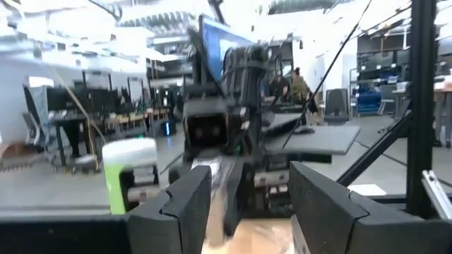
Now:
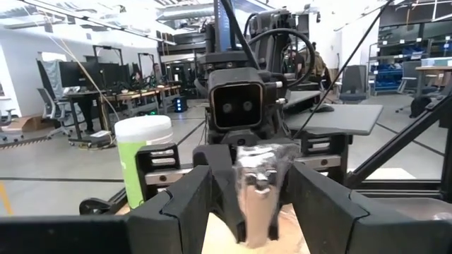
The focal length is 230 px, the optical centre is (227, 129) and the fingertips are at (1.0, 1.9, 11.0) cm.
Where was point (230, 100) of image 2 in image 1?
[201, 127]
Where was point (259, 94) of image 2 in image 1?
[225, 122]
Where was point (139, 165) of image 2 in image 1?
[122, 182]
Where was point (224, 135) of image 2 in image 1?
[197, 155]
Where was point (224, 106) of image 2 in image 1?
[196, 132]
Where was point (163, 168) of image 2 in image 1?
[144, 184]
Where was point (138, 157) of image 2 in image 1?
[122, 174]
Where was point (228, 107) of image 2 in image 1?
[200, 132]
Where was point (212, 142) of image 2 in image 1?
[186, 161]
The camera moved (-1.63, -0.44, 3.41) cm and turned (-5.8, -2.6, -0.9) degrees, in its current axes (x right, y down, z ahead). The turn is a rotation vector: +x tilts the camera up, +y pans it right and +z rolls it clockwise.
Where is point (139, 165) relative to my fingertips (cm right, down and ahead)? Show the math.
Same point in image 1: (122, 182)
Lens distortion: small
Corrected for the turn = (122, 182) rotated by (5.8, 2.6, 0.9) degrees = (135, 156)
Shift in y = 156 - 165 = -9 px, too small to triangulate
Depth ≈ 19.3 cm
Right of the camera = (x - centre x) * depth / focal length = (139 - 227) * 19.3 / 230 = -7.4 cm
Down from the camera = (y - centre y) * depth / focal length = (165 - 129) * 19.3 / 230 = 3.0 cm
Offset = (right, down, depth) - fingertips = (-7.4, 3.0, 19.3) - (1.0, 1.9, 11.0) = (-8.4, 1.1, 8.3) cm
If I closed now, would that point be between the fingertips? no
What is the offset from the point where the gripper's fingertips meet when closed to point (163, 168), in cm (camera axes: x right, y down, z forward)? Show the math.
Same point in image 1: (144, 184)
Lens distortion: small, but there's too little parallax to triangulate reliably
Depth ≈ 20.2 cm
Right of the camera = (x - centre x) * depth / focal length = (163 - 227) * 20.2 / 230 = -5.6 cm
Down from the camera = (y - centre y) * depth / focal length = (168 - 129) * 20.2 / 230 = 3.4 cm
Offset = (right, down, depth) - fingertips = (-5.6, 3.4, 20.2) - (1.0, 1.9, 11.0) = (-6.6, 1.5, 9.2) cm
If I closed now, would that point be between the fingertips? no
